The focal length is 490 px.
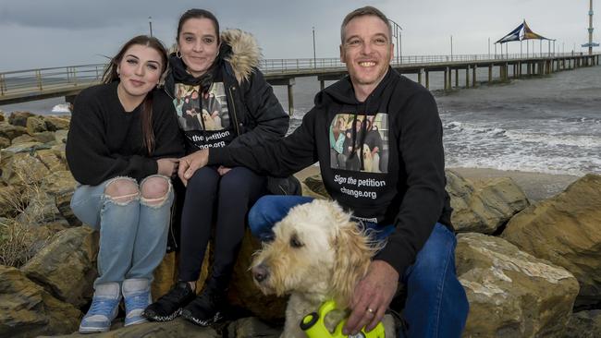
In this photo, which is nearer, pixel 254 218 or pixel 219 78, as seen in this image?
pixel 254 218

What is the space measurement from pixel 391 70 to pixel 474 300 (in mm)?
1551

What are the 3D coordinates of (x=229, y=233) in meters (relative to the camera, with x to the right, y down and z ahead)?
(-0.45, 0.41, 3.11)

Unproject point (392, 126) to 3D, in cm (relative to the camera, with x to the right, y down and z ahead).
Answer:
(54, -25, 286)

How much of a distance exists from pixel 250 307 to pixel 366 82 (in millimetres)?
1850

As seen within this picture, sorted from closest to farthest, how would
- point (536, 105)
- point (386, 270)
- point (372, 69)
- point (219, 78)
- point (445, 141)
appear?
point (386, 270), point (372, 69), point (219, 78), point (445, 141), point (536, 105)

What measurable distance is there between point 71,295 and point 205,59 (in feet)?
6.47

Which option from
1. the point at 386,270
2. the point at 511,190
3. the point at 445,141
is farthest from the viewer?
the point at 445,141

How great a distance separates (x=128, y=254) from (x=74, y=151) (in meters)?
0.76

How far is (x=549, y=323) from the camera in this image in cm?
342

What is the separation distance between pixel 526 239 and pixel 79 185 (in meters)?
3.96

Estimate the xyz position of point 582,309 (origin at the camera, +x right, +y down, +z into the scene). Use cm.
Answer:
(257, 128, 445)

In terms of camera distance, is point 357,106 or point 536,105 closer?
point 357,106

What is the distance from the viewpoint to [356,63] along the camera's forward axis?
296cm

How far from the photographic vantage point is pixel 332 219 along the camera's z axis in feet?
7.86

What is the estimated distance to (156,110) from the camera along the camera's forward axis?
354cm

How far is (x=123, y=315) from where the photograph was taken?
137 inches

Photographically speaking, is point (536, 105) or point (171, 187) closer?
point (171, 187)

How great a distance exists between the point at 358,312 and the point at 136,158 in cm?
194

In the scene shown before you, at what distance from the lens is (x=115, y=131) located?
3400 millimetres

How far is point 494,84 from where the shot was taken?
5531 cm

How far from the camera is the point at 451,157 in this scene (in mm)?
12742

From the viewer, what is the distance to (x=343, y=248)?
2.27 metres
